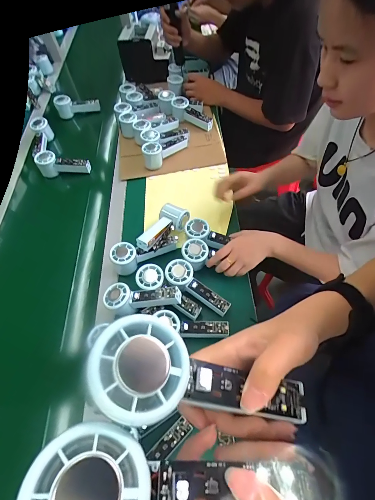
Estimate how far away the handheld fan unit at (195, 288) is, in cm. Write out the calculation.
Opposite edges: (166, 265), (230, 306)
True size ≈ 15.9 cm
Apparent size = √((230 - 166)² + (306 - 265)²) = 76 px
Focal length ≈ 280 px
Distance from the camera = focal length · true size / apparent size = 280 · 15.9 / 76 = 58.6 cm
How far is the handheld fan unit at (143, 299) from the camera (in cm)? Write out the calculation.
Opposite edges: (103, 299), (181, 299)
True size ≈ 15.8 cm
Apparent size = 181 - 103 = 78 px
Distance from the camera = focal length · true size / apparent size = 280 · 15.8 / 78 = 56.7 cm
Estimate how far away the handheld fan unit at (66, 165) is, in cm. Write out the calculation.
Opposite edges: (37, 166), (88, 160)
True size ≈ 15.5 cm
Apparent size = √((88 - 37)² + (166 - 160)²) = 51 px
Distance from the camera = focal length · true size / apparent size = 280 · 15.5 / 51 = 85.1 cm
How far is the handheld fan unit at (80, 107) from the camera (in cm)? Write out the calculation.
Opposite edges: (56, 110), (98, 99)
True size ≈ 15.3 cm
Apparent size = √((98 - 56)² + (110 - 99)²) = 43 px
Distance from the camera = focal length · true size / apparent size = 280 · 15.3 / 43 = 99.6 cm
